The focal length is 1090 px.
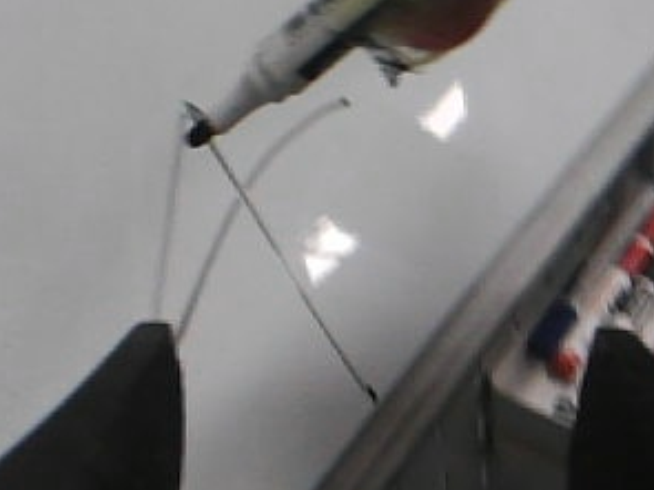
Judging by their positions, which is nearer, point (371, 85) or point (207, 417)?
point (207, 417)

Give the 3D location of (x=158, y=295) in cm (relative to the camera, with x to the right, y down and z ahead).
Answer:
(-5.3, 1.6, 35.4)

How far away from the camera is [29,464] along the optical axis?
8.7 cm

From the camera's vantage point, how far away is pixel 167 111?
376 mm

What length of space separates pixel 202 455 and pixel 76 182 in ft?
0.305

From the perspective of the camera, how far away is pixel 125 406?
9.5 centimetres

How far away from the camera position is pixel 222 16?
1.315 ft

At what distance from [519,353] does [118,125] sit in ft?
1.039

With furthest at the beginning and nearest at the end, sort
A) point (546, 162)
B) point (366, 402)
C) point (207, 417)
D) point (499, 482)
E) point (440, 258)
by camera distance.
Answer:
point (499, 482)
point (546, 162)
point (440, 258)
point (366, 402)
point (207, 417)

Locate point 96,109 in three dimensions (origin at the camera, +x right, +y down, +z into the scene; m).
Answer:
(-0.076, -0.045, 0.363)

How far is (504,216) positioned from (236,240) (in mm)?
121

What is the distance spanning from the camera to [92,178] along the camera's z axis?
0.356 meters

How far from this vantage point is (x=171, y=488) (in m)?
0.115

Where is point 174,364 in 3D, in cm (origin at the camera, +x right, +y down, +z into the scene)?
(-1.5, 1.1, 10.9)

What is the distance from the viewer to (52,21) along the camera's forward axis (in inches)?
14.39

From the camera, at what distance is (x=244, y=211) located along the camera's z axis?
14.93 inches

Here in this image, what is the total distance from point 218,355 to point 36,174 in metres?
0.081

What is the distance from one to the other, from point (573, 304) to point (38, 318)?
36.3cm

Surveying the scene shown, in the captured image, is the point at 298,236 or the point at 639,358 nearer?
the point at 639,358

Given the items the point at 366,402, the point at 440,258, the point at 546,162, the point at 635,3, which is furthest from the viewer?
the point at 635,3

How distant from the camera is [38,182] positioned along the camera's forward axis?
1.136 ft

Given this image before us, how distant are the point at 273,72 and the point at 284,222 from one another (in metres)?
0.163

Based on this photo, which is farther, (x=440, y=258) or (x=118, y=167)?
(x=440, y=258)
